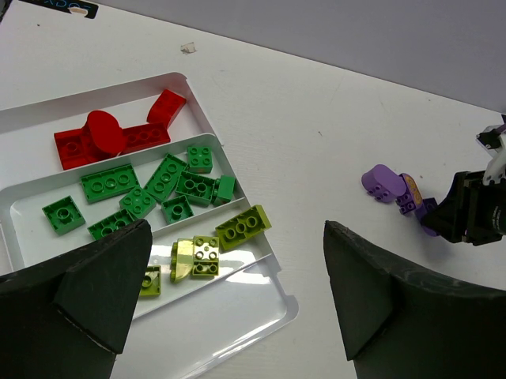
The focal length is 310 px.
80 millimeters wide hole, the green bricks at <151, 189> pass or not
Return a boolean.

True

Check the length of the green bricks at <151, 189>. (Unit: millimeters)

Maybe 63 millimeters.

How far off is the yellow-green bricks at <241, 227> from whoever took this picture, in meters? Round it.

The yellow-green bricks at <241, 227> sits about 0.39 meters away.

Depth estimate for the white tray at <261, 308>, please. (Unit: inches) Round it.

Around 15 inches.

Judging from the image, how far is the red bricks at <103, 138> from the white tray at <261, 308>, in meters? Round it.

approx 0.28 meters

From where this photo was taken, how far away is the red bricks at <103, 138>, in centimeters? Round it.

I'd say 37 centimeters.

